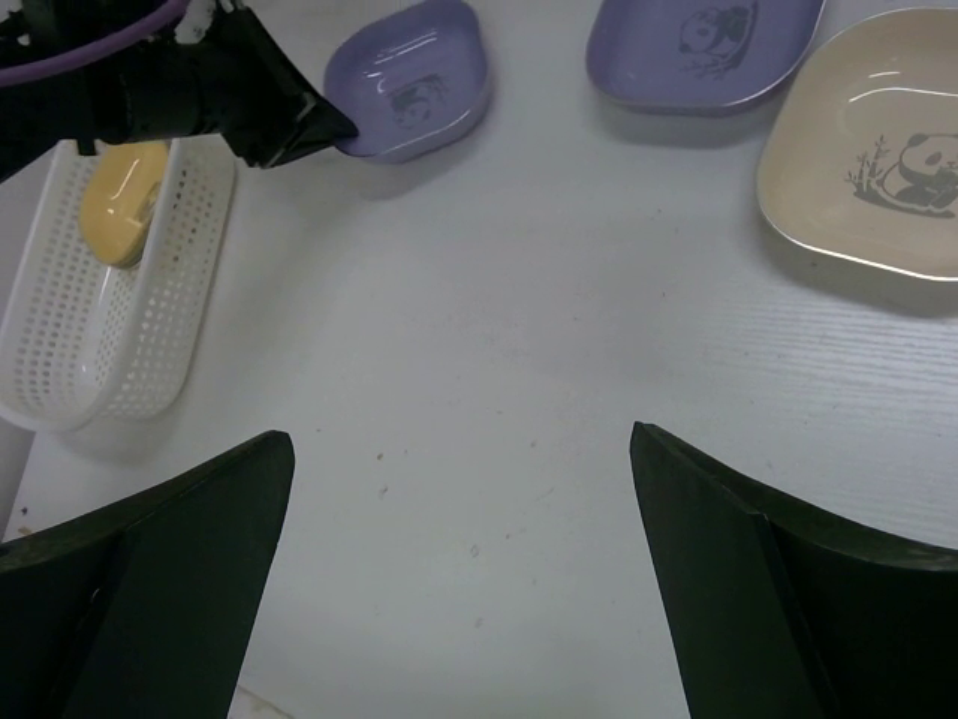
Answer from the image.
Poking the lavender plate at pixel (x=663, y=56) so it moves toward the image's vertical centre line: right or left side?

right

Looking at this photo directly, which side of the picture is the cream plate at pixel (x=859, y=158) on, left or right?

right

Imagine arms parked at each side of the frame. Which arm, right or left, would need to stretch more to reach the lavender plate at pixel (x=663, y=56)?

left

